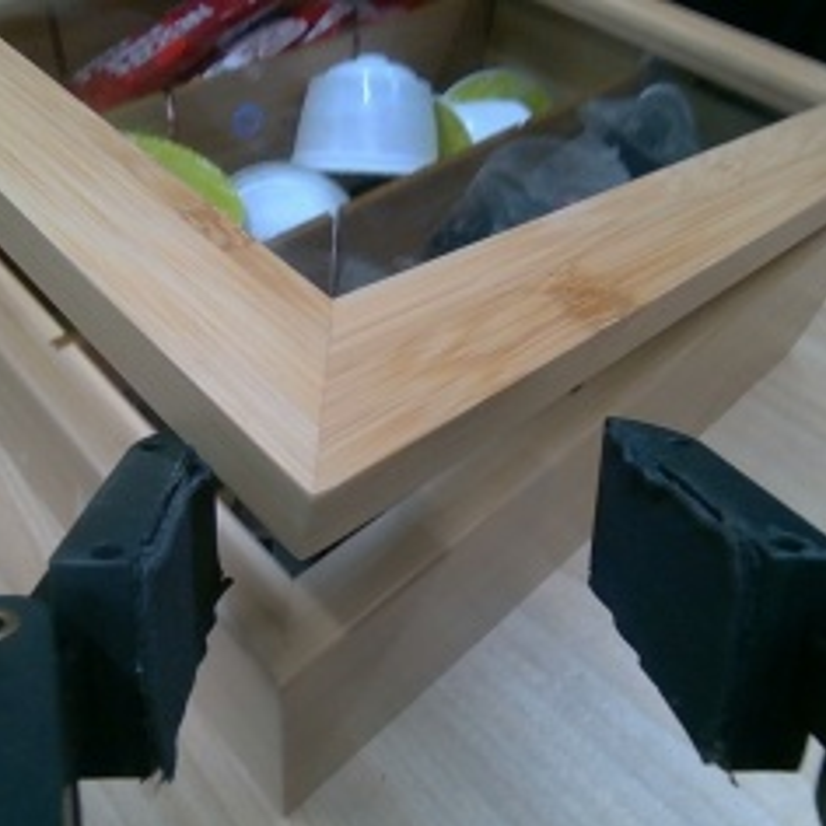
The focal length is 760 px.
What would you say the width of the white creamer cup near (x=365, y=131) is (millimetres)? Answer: 39 millimetres.
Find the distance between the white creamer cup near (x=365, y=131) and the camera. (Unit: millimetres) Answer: 219 millimetres.
